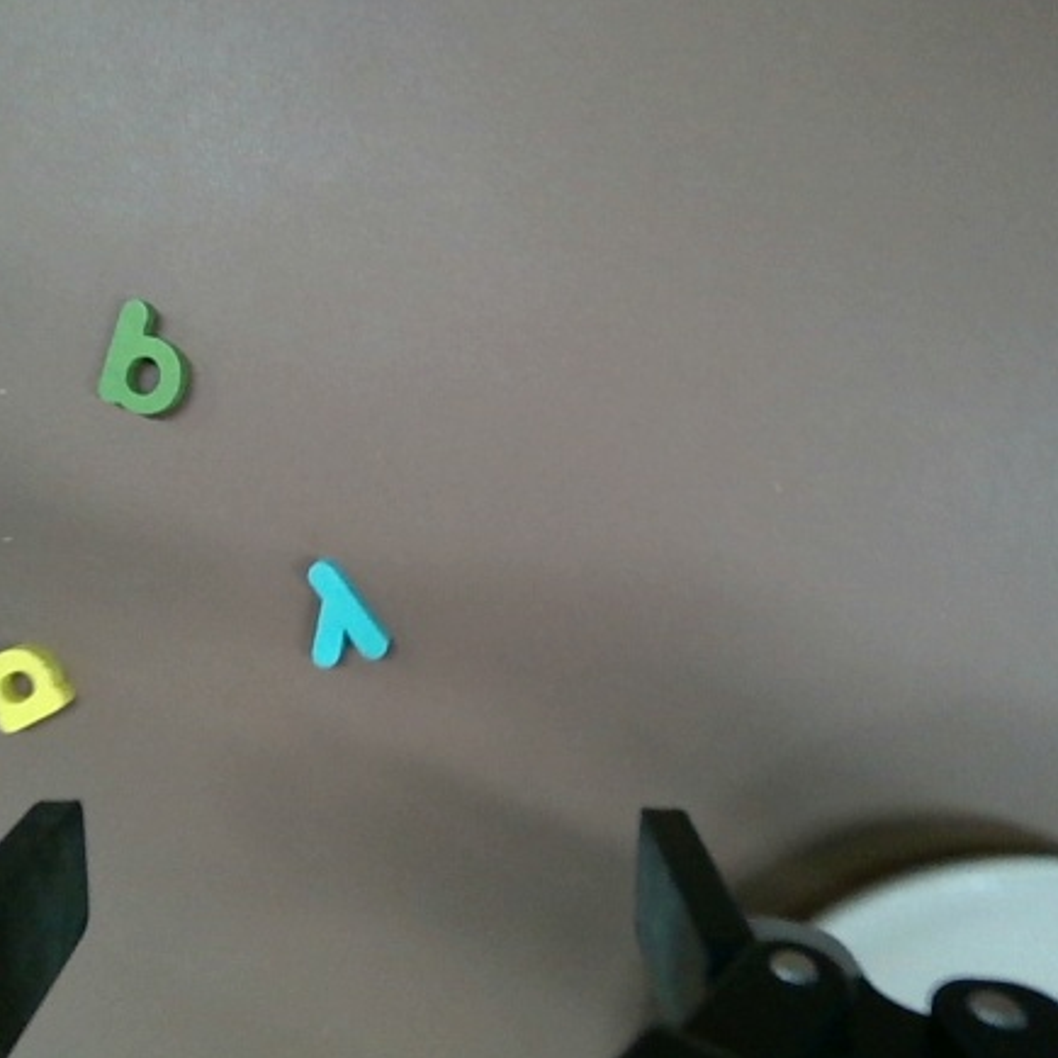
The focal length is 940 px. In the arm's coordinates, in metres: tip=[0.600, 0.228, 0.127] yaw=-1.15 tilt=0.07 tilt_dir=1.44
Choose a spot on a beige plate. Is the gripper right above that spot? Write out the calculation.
Beige plate: pixel (1010, 910)
Going straight down, the gripper lands at: (418, 640)
Offset right in the picture ≈ 0.184 m
Offset up in the picture ≈ -0.084 m
Picture right, in the arm's axes = (cos(yaw), sin(yaw)) = (cos(-1.15), sin(-1.15)) = (0.408, -0.913)
Picture up, in the arm's axes = (-sin(yaw), cos(yaw)) = (0.913, 0.408)
Move = offset right × picture right + offset up × picture up = 0.184 × (0.408, -0.913) + (-0.084) × (0.913, 0.408) = (-0.002, -0.202) m
Target = tip + move = (0.600, 0.228) + (-0.002, -0.202) = (0.598, 0.026) m
Distance to move = √((-0.002)² + (-0.202)²) = 0.202 m
Lined up (within 0.02 m)? 0.202 ≥ 0.02, so no
